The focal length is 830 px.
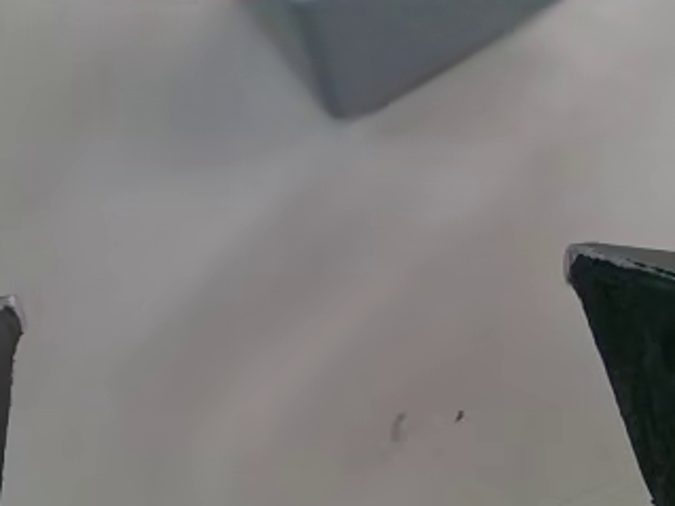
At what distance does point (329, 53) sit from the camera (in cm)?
19.8

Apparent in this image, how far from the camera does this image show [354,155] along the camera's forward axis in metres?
0.22

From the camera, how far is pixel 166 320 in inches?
7.82

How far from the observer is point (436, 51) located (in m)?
0.22

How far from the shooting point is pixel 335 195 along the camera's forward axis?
211mm

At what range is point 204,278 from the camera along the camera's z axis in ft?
0.67

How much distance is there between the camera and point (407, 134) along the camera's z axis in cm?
21.7

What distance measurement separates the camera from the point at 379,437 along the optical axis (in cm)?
17.8

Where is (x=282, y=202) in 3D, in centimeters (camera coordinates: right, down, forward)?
(-1.4, -1.3, 21.1)

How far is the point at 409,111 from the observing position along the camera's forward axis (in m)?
0.22

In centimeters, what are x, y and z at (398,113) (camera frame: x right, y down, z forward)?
(1.6, -3.7, 22.0)
